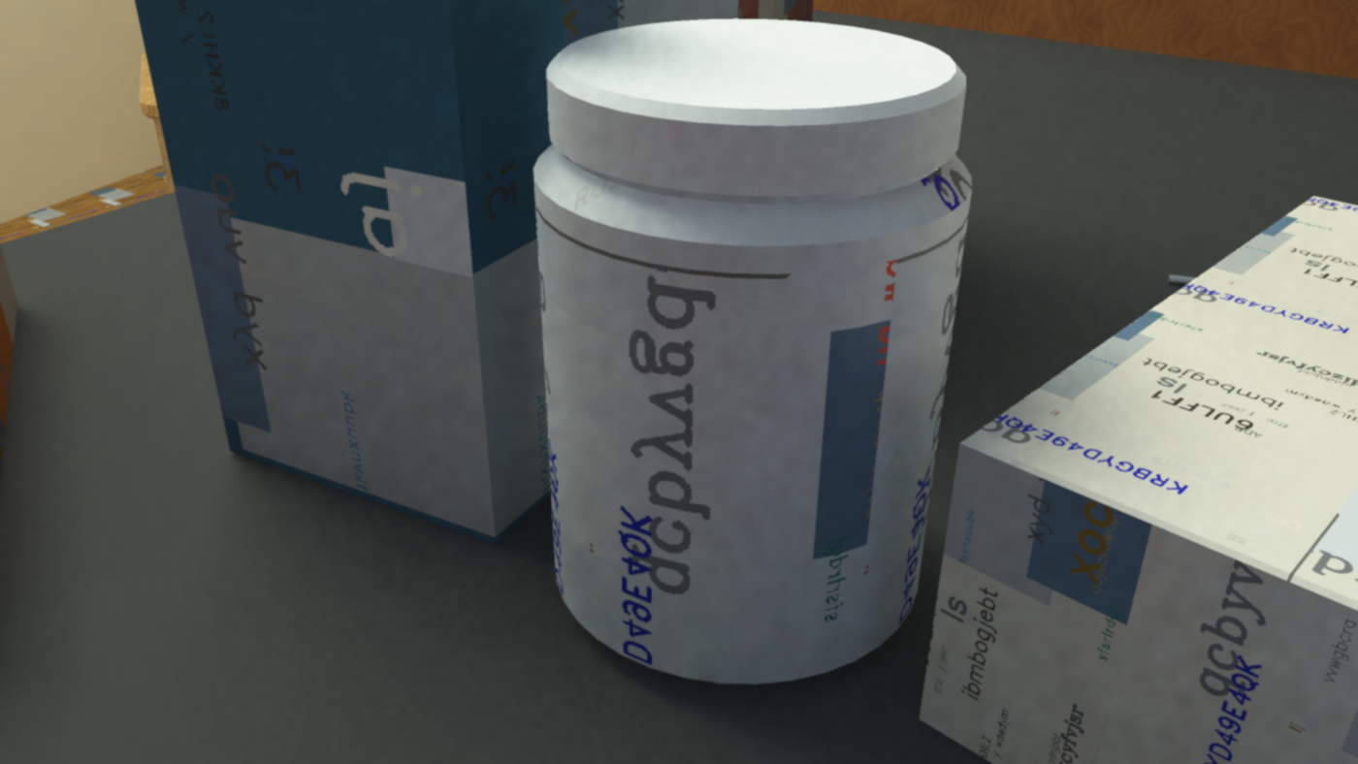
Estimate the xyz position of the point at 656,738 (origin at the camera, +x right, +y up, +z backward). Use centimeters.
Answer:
(-0.4, -6.7, -21.4)

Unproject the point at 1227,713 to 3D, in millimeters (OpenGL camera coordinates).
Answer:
(82, -50, -170)

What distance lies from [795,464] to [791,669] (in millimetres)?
47

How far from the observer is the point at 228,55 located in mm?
240

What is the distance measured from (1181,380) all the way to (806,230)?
0.266ft

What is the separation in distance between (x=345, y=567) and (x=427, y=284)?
0.069 metres

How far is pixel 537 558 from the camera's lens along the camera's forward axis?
10.32 inches

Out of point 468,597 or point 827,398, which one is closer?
point 827,398

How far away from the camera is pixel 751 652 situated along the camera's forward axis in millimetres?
215

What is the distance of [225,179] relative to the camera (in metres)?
0.257

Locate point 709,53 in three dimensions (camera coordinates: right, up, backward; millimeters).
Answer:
(5, 59, -204)

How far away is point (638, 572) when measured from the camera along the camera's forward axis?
21.3 centimetres

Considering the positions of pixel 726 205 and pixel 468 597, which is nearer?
pixel 726 205

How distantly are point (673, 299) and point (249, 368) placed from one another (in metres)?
0.145

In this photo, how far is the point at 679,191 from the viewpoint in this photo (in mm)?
178

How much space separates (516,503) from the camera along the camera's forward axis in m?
0.270

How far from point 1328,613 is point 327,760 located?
16.7cm

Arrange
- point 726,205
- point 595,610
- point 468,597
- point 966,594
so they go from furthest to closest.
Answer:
point 468,597 > point 595,610 > point 966,594 > point 726,205

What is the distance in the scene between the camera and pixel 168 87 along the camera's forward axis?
25.3 cm

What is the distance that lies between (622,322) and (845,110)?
0.050 meters

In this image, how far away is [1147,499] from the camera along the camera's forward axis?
17.3cm

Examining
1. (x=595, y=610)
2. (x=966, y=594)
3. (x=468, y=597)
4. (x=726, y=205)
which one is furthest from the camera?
(x=468, y=597)
